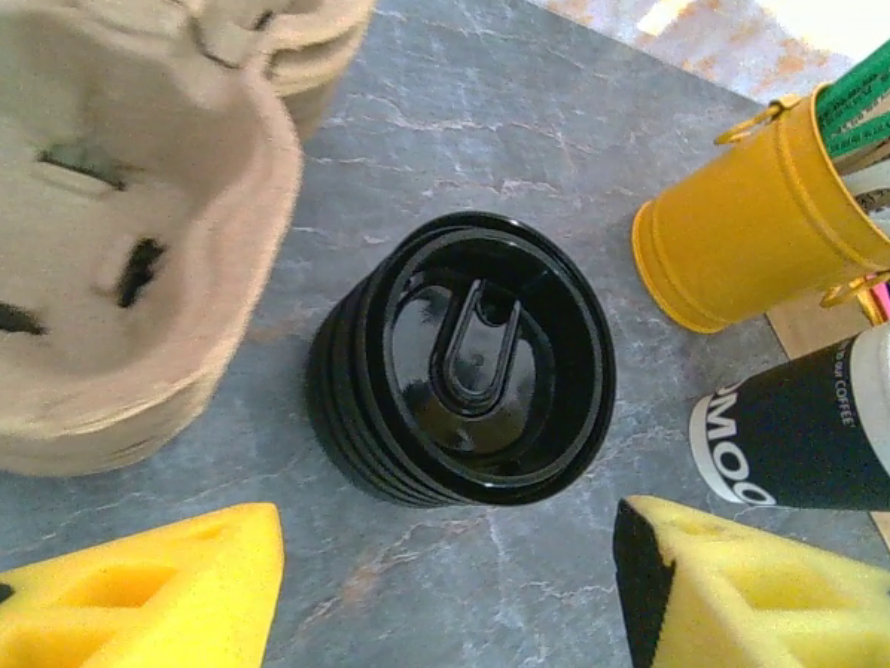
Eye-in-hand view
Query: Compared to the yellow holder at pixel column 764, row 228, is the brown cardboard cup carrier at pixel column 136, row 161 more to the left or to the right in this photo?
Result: left
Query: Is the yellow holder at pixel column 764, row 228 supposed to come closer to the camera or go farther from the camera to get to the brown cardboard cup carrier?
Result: closer
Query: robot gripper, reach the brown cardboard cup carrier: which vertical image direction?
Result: up
